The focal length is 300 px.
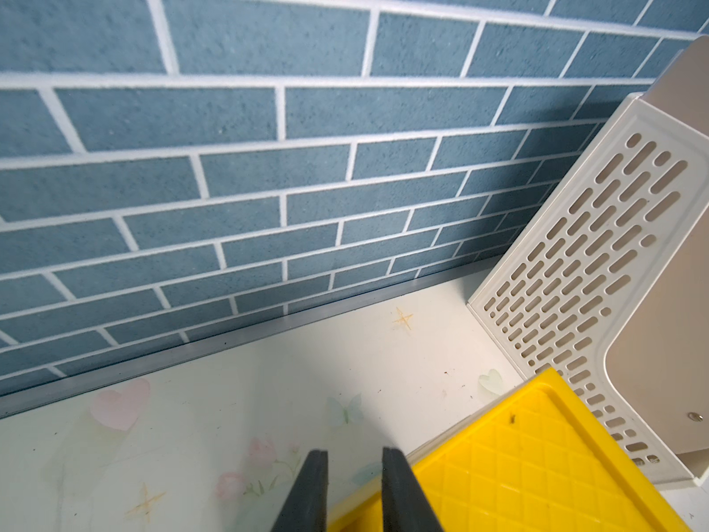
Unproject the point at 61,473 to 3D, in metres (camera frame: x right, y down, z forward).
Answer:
(-0.260, 0.172, 0.252)

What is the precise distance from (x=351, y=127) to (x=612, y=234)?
0.822 feet

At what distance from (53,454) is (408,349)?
0.37 meters

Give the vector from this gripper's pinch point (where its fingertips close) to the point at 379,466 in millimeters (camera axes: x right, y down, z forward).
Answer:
(25, 136, 202)

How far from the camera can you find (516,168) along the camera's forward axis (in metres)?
0.39

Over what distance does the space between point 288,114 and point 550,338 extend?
0.35m

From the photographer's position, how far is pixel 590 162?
0.28 m

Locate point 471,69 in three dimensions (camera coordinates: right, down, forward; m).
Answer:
(0.098, -0.152, 0.258)

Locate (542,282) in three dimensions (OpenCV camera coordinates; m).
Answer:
(0.216, 0.019, 0.342)

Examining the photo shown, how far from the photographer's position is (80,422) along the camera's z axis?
277 mm

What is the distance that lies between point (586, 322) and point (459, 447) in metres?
0.28

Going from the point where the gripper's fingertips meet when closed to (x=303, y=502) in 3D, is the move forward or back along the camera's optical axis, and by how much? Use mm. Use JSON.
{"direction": "back", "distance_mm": 26}

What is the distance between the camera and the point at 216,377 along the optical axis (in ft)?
1.06

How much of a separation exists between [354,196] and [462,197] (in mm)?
161

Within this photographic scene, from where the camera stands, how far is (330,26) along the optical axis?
19.4 centimetres

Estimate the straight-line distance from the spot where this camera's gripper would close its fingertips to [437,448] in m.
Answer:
0.04

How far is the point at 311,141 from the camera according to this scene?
243mm

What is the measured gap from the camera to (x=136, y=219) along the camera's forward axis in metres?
0.23

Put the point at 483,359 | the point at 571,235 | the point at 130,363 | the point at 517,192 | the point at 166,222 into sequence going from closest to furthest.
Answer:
the point at 166,222 → the point at 571,235 → the point at 130,363 → the point at 483,359 → the point at 517,192

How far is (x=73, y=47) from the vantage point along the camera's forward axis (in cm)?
15.3

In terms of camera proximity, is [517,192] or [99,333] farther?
[517,192]

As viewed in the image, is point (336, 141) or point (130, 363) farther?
point (130, 363)

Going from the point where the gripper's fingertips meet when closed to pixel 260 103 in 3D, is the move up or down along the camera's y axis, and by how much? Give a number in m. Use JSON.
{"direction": "up", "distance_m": 0.158}

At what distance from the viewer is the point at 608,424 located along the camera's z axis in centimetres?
30.8

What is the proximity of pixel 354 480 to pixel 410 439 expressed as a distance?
0.232 feet

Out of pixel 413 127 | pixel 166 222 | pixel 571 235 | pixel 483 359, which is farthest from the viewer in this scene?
pixel 483 359

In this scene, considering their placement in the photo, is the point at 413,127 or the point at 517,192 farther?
the point at 517,192
